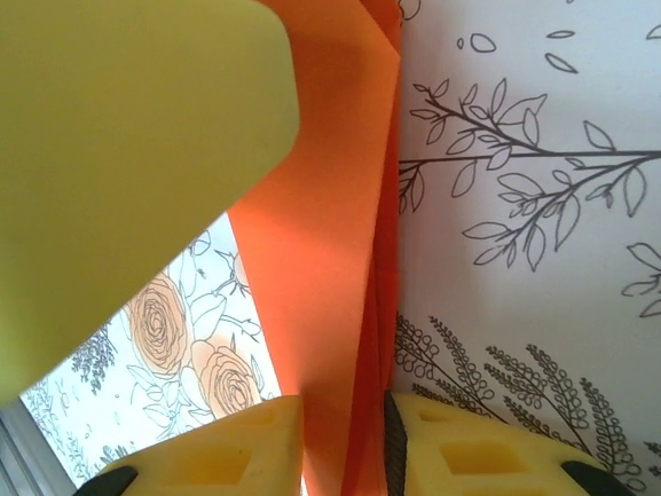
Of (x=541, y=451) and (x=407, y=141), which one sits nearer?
(x=541, y=451)

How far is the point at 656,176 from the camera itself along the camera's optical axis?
0.063 m

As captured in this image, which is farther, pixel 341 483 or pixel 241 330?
pixel 241 330

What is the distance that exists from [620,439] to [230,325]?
9.6 cm

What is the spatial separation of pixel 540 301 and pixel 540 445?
2.2 centimetres

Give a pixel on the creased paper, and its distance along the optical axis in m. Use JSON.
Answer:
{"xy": [328, 198], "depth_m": 0.079}

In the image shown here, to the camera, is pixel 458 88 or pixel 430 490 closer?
pixel 430 490

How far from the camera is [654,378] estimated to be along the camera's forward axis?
0.213 feet

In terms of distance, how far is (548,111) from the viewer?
0.071 metres

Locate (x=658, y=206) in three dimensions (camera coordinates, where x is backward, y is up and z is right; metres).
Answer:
(-0.063, 0.006, 0.048)

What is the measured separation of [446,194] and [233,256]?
0.215 feet

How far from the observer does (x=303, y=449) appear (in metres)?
0.091

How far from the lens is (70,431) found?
0.215 m

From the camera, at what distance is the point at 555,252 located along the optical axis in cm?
7.2

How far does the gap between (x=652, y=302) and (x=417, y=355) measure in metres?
0.042

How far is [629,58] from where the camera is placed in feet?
0.209

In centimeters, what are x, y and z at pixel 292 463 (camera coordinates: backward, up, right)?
(-7.3, -3.5, -0.6)

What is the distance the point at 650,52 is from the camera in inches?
2.45
